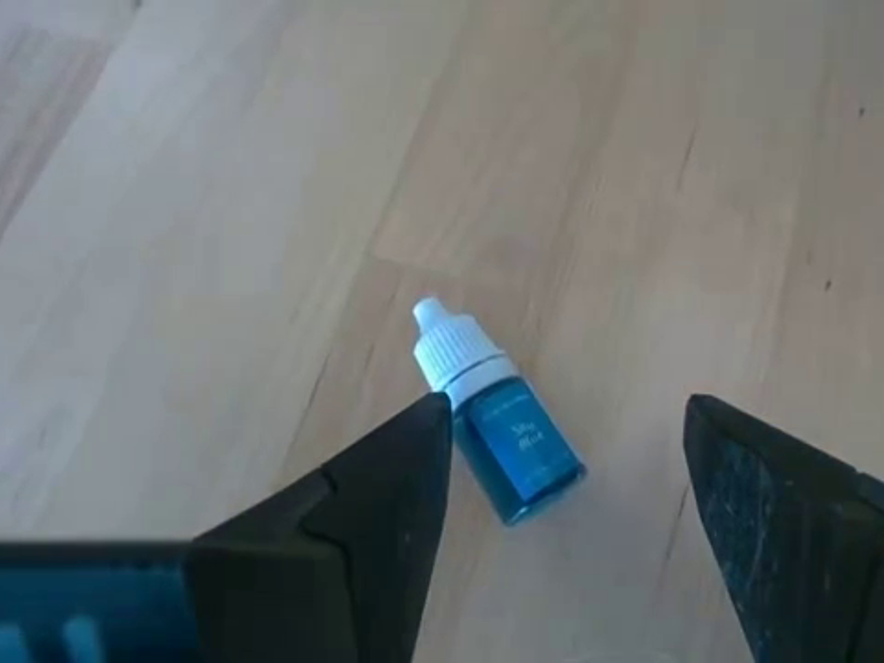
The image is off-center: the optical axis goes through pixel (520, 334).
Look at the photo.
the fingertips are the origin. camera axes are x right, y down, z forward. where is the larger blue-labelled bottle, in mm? (-12, 2, 0)
